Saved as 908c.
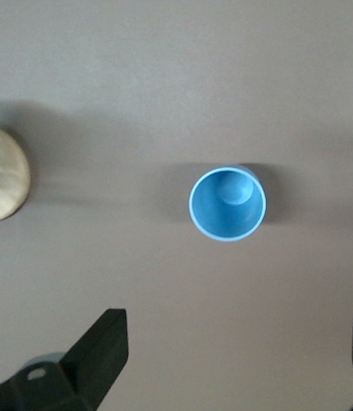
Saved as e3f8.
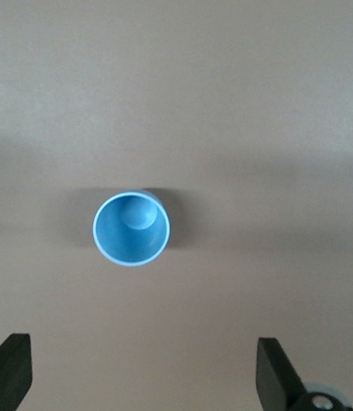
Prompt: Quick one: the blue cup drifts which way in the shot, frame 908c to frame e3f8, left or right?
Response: Left.

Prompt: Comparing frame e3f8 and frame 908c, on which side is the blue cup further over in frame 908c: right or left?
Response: Right.

